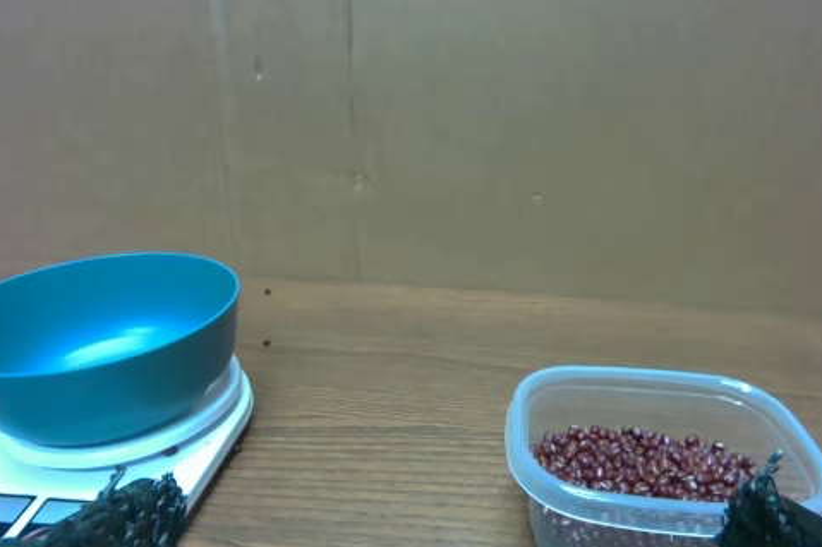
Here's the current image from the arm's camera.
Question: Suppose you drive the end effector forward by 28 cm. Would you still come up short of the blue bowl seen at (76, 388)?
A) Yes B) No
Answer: B

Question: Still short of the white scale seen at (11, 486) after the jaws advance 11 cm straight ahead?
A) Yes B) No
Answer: A

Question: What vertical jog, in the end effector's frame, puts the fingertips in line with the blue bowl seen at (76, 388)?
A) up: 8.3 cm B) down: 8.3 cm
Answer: B

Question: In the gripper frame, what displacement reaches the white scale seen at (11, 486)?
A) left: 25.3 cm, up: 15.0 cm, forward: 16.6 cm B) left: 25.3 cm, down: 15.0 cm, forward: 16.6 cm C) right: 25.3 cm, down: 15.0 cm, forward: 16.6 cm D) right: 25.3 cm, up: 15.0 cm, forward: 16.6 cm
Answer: B

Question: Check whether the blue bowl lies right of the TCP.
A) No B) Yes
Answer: A

